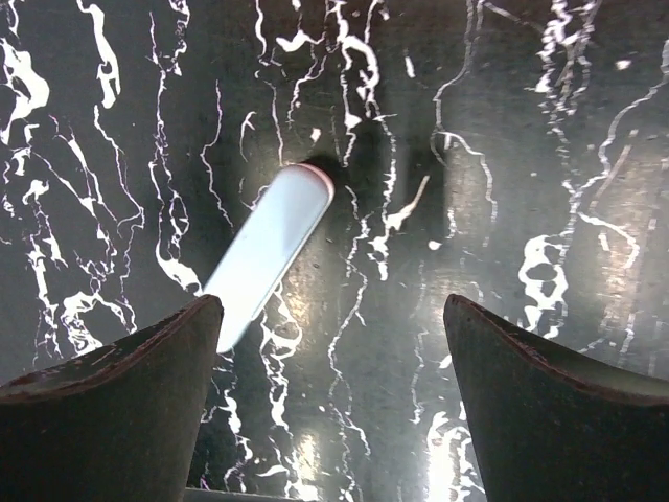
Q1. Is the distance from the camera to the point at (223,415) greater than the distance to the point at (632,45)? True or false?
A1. True

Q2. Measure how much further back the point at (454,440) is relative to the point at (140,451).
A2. About 0.180 m

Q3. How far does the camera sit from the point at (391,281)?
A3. About 0.243 m

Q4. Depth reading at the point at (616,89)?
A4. About 0.200 m

